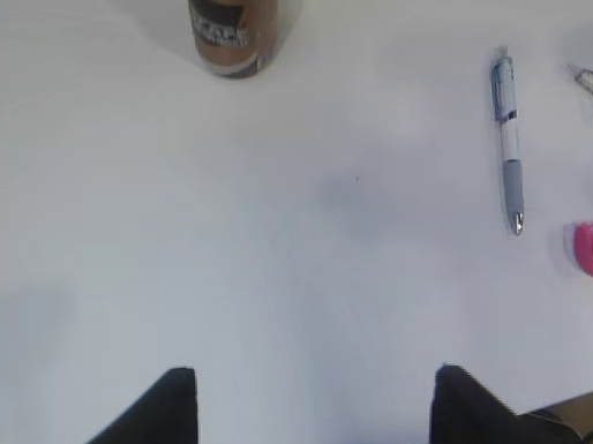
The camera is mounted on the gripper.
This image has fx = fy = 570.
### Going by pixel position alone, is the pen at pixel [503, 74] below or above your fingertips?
Above

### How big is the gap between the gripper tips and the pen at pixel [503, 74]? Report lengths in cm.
38.0 centimetres

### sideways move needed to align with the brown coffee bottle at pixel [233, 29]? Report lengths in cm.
Left: 4.9 centimetres

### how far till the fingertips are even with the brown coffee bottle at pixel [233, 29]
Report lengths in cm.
27.9 centimetres

